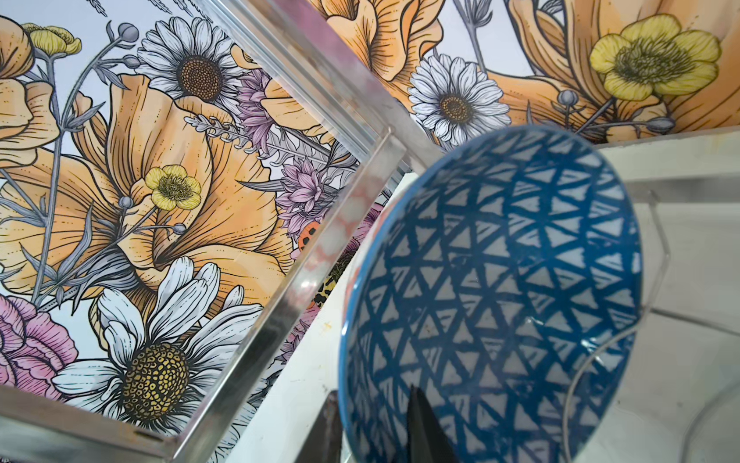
Operator: Depth of point (297, 398) from the viewer?
Robot: The depth is 14.0 in.
Operator: Point (162, 351) is how far from the camera?
Robot: Depth: 16.3 in.
Operator: From the camera's point of view, is point (645, 134) more than 3.7 in away? Yes or no?
Robot: Yes
Operator: depth from camera for point (365, 179)
Robot: 5.2 in or so.
Operator: Which of point (31, 293) or point (583, 264) is the shorter distance from the camera?
Robot: point (583, 264)
Operator: Point (268, 460) is how far from the camera?
Robot: 13.0 in from the camera.
